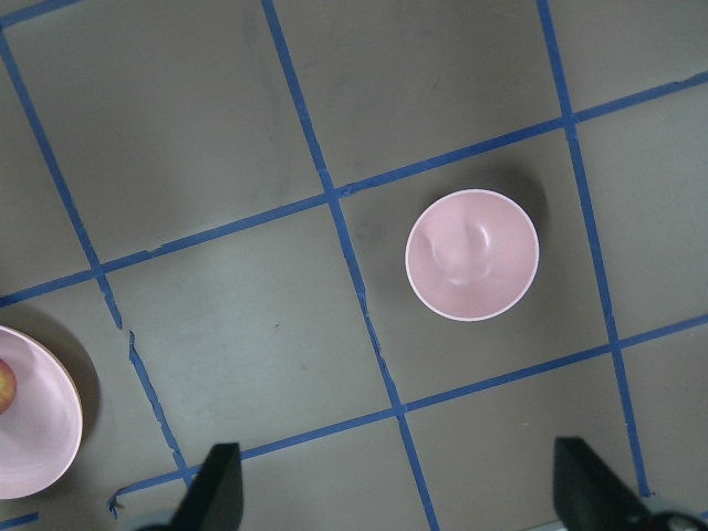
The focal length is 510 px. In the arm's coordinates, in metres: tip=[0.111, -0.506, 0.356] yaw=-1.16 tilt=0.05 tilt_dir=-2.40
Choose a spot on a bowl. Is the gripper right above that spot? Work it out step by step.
Bowl: pixel (472, 242)
Spot straight below the gripper: (365, 270)
Error right in the image ~ 0.107 m
Error up in the image ~ 0.028 m
Image right, in the arm's axes = (cos(yaw), sin(yaw)) = (cos(-1.16), sin(-1.16)) = (0.399, -0.917)
Image up, in the arm's axes = (-sin(yaw), cos(yaw)) = (0.917, 0.399)
Move = error right * image right + error up * image up = 0.107 * (0.399, -0.917) + 0.028 * (0.917, 0.399) = (0.068, -0.087) m
Target = tip + move = (0.111, -0.506) + (0.068, -0.087) = (0.179, -0.593) m
Length of the move = sqrt(0.068**2 + (-0.087)**2) = 0.110 m
Lined up (within 0.02 m)? 0.110 >= 0.02, so no
